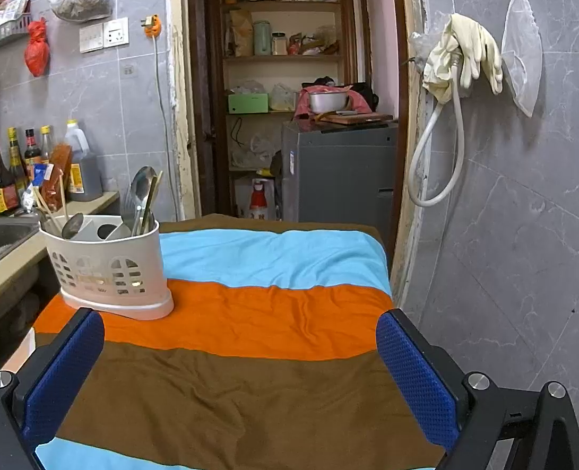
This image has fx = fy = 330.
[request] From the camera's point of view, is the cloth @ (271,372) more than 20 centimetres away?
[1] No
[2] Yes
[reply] [2] Yes
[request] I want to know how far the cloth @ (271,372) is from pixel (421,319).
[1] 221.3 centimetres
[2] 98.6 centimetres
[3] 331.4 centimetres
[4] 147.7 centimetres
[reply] [2] 98.6 centimetres
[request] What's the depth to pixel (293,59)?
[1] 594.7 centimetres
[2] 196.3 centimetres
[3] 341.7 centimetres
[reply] [2] 196.3 centimetres
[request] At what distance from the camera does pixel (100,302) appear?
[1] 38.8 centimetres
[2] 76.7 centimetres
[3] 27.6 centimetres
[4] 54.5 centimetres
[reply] [1] 38.8 centimetres
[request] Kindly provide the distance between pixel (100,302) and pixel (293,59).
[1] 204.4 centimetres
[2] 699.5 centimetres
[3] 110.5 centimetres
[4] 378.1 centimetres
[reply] [1] 204.4 centimetres
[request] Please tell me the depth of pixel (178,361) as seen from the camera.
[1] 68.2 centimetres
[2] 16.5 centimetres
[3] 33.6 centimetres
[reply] [3] 33.6 centimetres
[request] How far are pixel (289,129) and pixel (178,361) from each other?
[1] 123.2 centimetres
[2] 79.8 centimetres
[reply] [1] 123.2 centimetres
